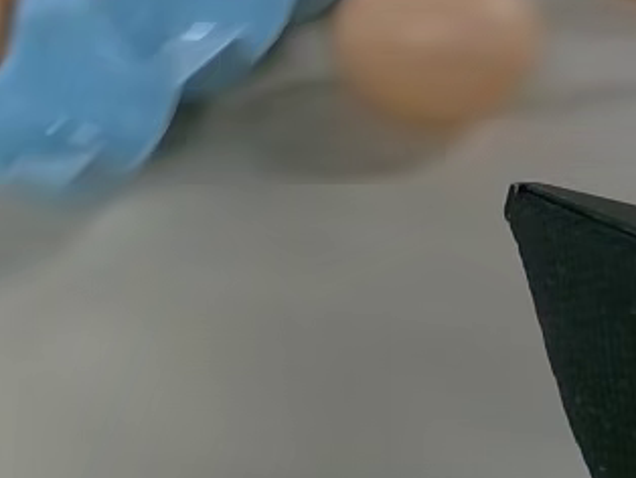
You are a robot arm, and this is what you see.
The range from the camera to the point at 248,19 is 20.5 cm.
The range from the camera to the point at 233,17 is 20.9 cm.
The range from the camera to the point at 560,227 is 9.7 cm.
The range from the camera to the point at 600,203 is 9.7 cm.
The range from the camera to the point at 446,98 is 19.1 cm.
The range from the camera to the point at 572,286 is 9.4 cm.
